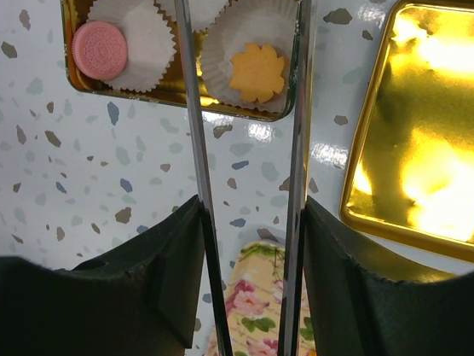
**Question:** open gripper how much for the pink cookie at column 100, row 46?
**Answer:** The estimated width of the pink cookie at column 100, row 46 is 1.7 in.

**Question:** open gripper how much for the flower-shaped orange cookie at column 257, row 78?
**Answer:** The estimated width of the flower-shaped orange cookie at column 257, row 78 is 1.4 in.

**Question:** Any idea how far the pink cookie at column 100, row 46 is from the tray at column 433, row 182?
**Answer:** From the pink cookie at column 100, row 46 to the tray at column 433, row 182 it is 10.9 in.

